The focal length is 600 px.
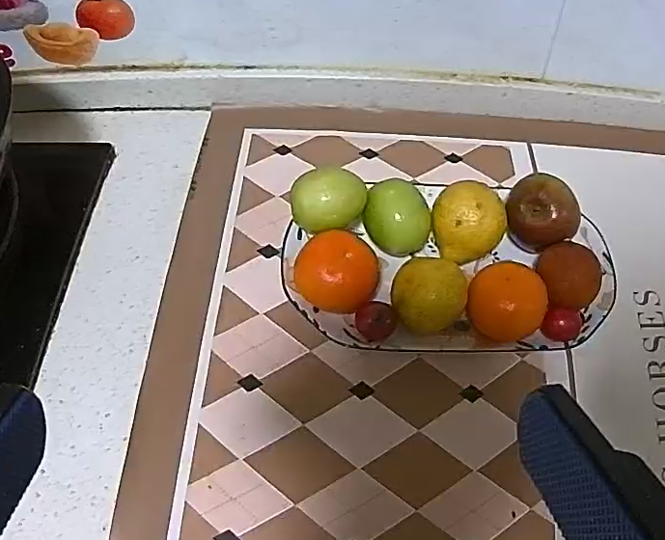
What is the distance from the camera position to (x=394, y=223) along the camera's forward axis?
0.454m

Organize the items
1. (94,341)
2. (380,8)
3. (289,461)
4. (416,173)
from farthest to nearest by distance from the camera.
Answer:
(416,173) > (380,8) > (94,341) > (289,461)

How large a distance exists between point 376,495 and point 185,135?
388mm

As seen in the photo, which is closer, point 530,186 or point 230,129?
point 530,186

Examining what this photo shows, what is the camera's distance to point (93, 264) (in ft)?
1.600

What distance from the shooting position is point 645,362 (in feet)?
1.453

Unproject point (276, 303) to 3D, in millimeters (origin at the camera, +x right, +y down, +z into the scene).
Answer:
(-44, 27, 471)

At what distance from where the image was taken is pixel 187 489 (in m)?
0.387

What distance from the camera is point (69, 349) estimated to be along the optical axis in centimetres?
44.3

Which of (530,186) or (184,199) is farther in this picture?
(184,199)

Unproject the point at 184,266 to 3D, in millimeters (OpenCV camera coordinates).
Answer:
(-124, -2, 489)

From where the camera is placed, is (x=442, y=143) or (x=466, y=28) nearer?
(x=466, y=28)

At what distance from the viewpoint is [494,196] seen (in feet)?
1.487

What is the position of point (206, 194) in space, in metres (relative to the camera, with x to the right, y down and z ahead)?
(-0.116, -0.069, 0.532)

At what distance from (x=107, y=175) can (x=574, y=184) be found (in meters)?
0.459

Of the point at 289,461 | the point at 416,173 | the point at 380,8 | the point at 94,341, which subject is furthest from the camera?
the point at 416,173

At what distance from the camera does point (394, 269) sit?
483mm

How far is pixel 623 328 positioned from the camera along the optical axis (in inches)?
18.13

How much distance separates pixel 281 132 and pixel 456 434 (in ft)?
1.094

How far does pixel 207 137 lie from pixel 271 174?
0.275 feet

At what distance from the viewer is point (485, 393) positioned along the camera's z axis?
16.99 inches

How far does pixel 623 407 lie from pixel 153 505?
0.359 m

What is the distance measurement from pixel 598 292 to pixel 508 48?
0.826 feet
